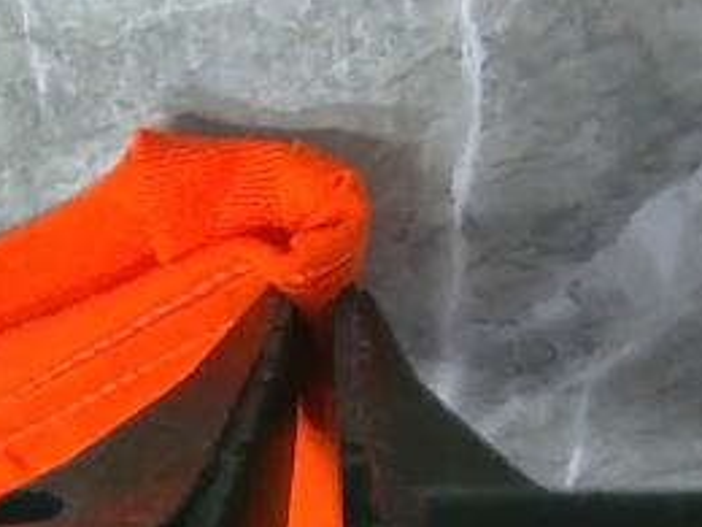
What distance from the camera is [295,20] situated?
138mm

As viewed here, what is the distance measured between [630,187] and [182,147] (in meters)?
0.061

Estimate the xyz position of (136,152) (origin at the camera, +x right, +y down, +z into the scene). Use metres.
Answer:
(-0.031, -0.016, 0.150)

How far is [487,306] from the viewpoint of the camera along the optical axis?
0.146 metres

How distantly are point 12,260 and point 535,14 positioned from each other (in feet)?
0.291

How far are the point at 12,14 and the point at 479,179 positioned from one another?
0.071 metres

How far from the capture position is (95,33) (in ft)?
0.482

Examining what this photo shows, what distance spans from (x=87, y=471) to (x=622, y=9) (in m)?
0.081

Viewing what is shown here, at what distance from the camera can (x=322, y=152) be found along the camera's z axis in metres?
0.144

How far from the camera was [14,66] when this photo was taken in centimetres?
15.3

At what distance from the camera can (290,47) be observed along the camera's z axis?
0.139 m

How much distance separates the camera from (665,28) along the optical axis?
125 millimetres

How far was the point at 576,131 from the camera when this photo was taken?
0.436 ft

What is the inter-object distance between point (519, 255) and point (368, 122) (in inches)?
1.05

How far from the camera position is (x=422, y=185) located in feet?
0.466

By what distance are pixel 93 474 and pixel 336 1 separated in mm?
72

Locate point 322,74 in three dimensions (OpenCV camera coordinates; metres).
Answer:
(-0.004, -0.025, 0.140)

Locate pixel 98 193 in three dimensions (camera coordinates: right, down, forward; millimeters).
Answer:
(-37, -11, 156)
